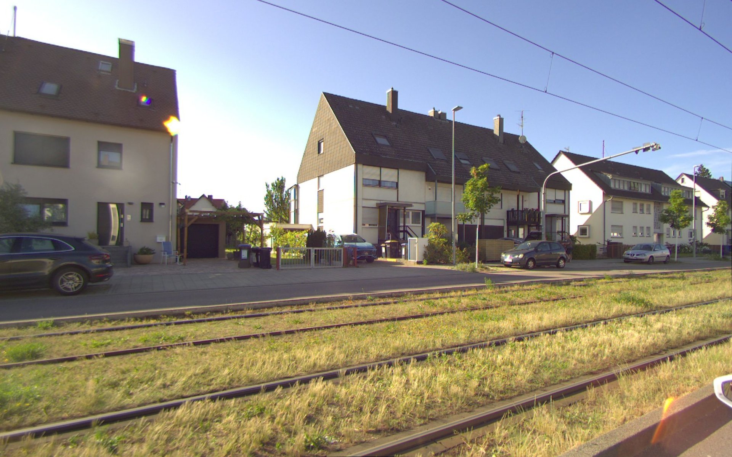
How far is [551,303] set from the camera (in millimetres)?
8138

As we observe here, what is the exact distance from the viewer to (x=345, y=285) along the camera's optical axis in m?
11.2

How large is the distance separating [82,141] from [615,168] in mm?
53794

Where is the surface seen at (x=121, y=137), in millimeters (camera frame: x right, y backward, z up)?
(-12127, -18381, 4412)

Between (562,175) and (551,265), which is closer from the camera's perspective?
(551,265)

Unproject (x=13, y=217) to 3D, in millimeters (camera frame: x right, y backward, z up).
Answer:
(-12241, -12937, 455)

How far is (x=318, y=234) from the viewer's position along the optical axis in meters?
20.9

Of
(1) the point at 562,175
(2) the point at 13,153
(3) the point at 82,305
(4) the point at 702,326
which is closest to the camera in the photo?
(4) the point at 702,326

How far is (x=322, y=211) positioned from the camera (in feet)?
95.9

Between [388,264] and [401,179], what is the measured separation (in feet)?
33.3

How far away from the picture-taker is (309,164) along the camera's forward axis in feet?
105

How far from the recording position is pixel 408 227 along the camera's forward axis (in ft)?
90.9

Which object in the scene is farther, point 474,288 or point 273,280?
point 273,280

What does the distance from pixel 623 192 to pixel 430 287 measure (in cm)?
4175

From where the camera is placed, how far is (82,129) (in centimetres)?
1761

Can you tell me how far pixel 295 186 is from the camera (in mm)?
34562

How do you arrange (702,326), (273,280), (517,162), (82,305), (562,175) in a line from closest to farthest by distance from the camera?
(702,326) → (82,305) → (273,280) → (517,162) → (562,175)

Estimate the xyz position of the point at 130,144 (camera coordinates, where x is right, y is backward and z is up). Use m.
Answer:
(-11.76, -18.57, 4.13)

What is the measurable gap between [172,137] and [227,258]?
671 cm

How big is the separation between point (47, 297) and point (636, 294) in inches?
559

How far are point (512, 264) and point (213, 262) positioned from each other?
609 inches

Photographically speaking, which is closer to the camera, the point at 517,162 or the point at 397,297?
the point at 397,297

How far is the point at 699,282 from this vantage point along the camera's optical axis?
12.0 meters
